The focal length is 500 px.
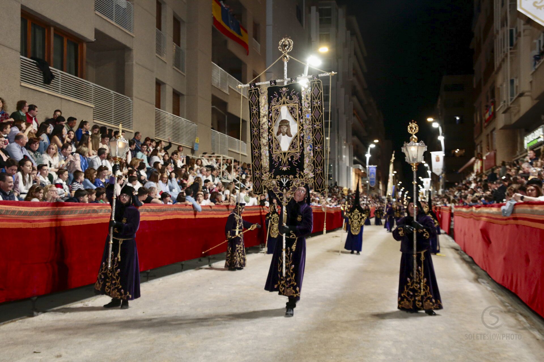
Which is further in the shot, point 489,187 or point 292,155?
point 489,187

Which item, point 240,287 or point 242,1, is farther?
point 242,1

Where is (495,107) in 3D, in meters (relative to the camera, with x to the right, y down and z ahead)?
(17.67, -5.80, 39.22)

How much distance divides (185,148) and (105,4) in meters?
8.10

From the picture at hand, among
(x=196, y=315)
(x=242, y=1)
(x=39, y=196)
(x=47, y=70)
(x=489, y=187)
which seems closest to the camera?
(x=196, y=315)

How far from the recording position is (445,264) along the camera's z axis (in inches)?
589

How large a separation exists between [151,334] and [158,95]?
60.0 feet

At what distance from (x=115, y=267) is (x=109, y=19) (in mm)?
13389

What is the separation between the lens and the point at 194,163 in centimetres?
2036

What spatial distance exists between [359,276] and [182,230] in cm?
462

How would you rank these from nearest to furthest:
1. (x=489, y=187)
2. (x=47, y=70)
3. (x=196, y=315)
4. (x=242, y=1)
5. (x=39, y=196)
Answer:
(x=196, y=315) → (x=39, y=196) → (x=47, y=70) → (x=489, y=187) → (x=242, y=1)

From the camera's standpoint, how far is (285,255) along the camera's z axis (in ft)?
27.6

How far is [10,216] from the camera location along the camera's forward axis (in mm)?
7000

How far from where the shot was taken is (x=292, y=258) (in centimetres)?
834

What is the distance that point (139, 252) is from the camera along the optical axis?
1060 centimetres

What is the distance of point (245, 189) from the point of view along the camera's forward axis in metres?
22.3

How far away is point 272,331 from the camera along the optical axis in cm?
671

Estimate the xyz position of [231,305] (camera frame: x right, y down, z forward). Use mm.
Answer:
(-699, 2136, 8516)

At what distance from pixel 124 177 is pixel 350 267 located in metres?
6.81

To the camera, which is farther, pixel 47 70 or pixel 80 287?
pixel 47 70

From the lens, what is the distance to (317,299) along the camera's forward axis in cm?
919

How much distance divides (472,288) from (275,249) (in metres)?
4.77

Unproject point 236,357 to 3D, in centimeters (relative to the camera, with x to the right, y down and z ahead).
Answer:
(-39, 197, 550)
